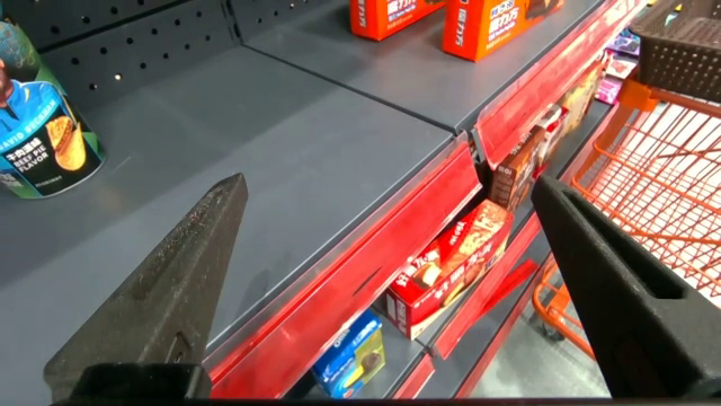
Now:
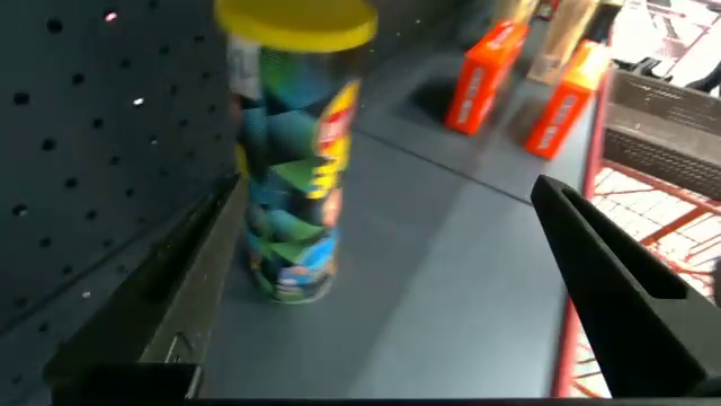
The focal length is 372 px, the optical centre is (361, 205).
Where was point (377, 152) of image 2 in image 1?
[253, 61]
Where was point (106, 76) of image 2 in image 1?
out of view
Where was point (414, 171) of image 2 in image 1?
[276, 76]
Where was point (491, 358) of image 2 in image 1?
hidden
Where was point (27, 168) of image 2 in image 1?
out of view
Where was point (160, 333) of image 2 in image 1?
on the gripper
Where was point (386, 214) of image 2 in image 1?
[212, 112]
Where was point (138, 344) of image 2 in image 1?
on the gripper
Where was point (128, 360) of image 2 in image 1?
on the gripper
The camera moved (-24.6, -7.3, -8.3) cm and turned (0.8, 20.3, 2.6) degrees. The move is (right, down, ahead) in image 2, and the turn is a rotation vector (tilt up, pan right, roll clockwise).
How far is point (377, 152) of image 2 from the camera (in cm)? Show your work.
Same point in image 1: (253, 61)
Lens distortion: small
Without the rotation = (253, 61) rotated by (-0.8, -20.3, -2.6) degrees = (79, 49)
Disparity in x = 79 - 377 = -298 px
Pixels from centre = 79 - 361 = -282 px
Depth = (focal length × move right - pixels from centre × move ahead) / disparity = (372 × (-24.6) - (-282) × (-8.3)) / (-298) = (-9151.2 - 2340.6) / (-298) = -11491.8 / (-298) = 38.6 cm
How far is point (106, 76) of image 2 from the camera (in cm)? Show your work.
Same point in image 1: out of view, so can't triangulate
Estimated depth ≈ 19.0 cm
